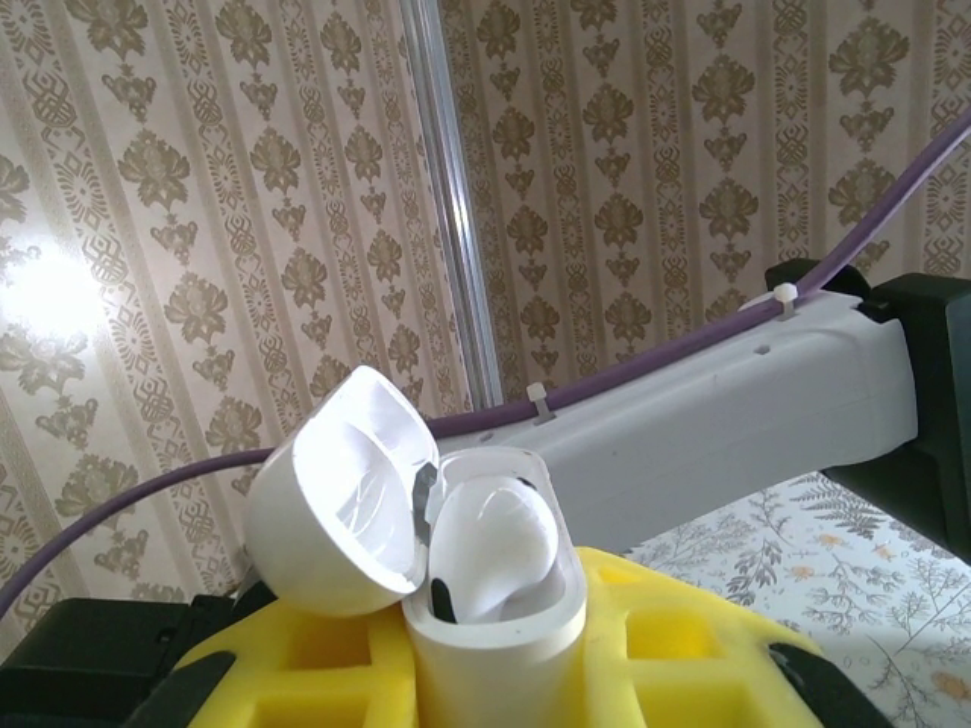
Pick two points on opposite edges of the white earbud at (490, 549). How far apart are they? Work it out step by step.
Physical size ~ 1.5 cm
Edges: (430, 549), (556, 549)
Size in pixels = 556 - 430 = 126 px
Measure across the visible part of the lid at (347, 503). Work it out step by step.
Physical size ~ 2.1 cm
Edges: (285, 442), (422, 575)
Size in pixels = sqrt((422 - 285)**2 + (575 - 442)**2) = 191 px
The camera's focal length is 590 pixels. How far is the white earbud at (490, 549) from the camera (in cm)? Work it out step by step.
Distance = focal length * physical size / size in pixels = 590 * 1.5 / 126 = 7.0 cm
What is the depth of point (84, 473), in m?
0.518
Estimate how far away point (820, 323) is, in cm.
20.2
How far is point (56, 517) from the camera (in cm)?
50.2
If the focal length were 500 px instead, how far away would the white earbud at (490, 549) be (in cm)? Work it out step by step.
Distance = focal length * physical size / size in pixels = 500 * 1.5 / 126 = 6.0 cm
